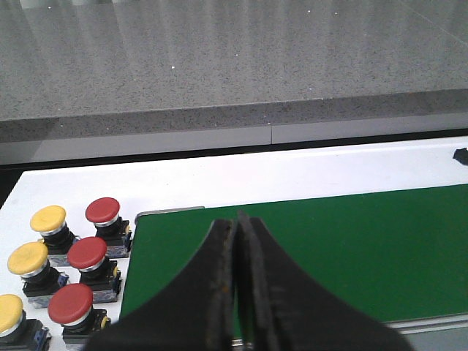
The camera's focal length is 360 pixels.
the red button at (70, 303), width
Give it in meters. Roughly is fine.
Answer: 0.04 m
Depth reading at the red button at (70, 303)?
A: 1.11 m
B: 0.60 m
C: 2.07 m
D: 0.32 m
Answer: D
